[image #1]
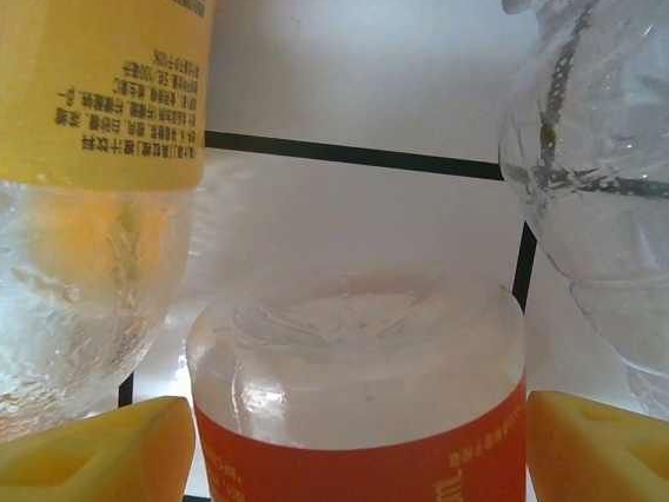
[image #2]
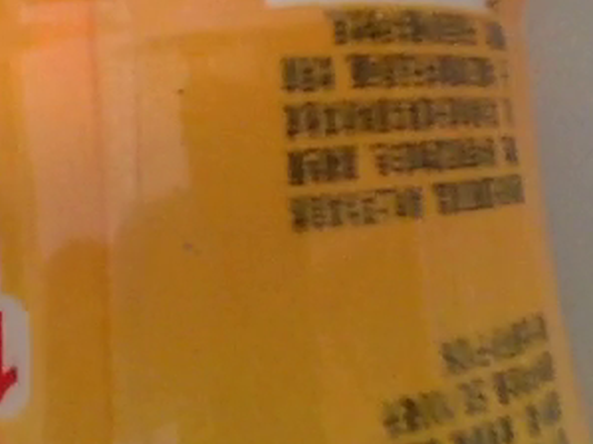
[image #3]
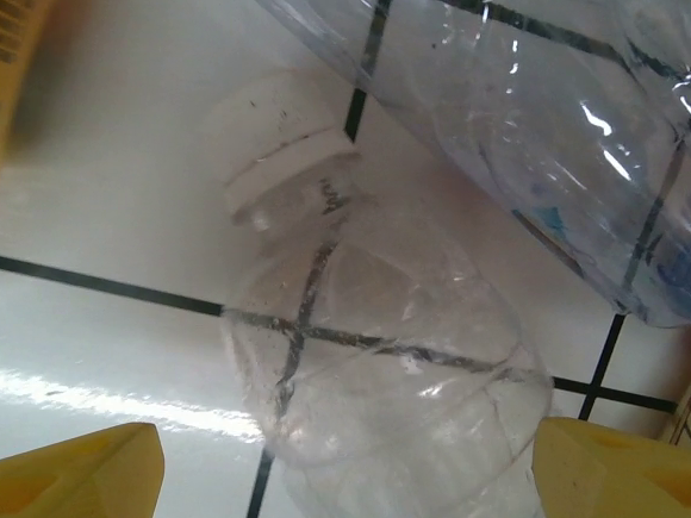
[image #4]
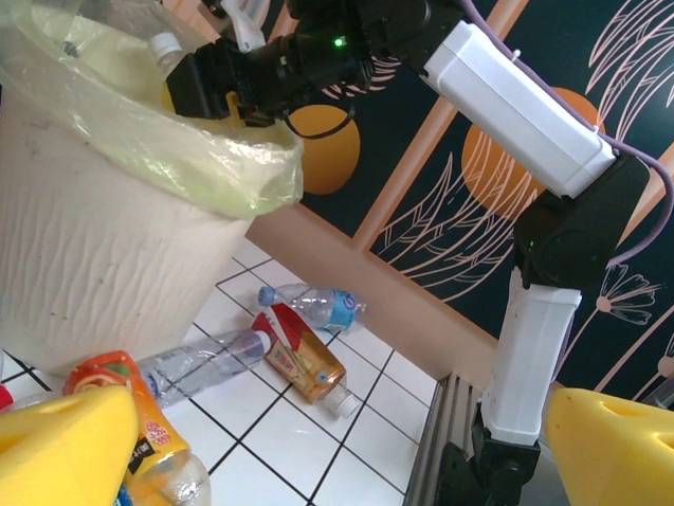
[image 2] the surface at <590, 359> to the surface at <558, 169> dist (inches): 1
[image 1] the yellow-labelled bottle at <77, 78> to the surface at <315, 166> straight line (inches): 2
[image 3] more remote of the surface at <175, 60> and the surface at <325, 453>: surface at <325, 453>
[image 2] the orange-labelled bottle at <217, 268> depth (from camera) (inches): 2
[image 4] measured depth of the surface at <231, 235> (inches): 16
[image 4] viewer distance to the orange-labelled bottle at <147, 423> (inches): 14
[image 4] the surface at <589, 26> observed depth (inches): 26
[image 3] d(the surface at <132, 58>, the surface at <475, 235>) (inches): 4
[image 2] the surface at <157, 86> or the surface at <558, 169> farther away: surface at <558, 169>
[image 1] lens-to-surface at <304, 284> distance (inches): 5
